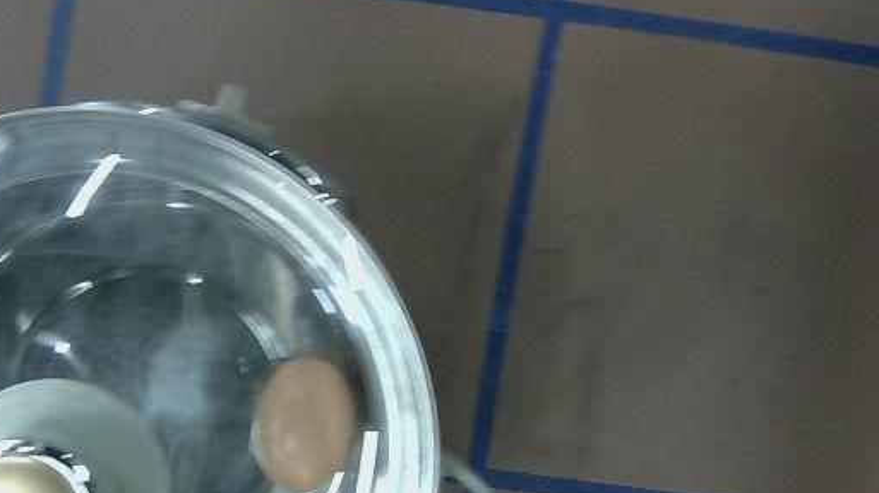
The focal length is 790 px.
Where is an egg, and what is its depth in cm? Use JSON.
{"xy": [305, 411], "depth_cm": 29.8}
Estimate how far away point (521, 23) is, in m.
0.385
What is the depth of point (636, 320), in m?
0.395
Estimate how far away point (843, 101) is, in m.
0.388
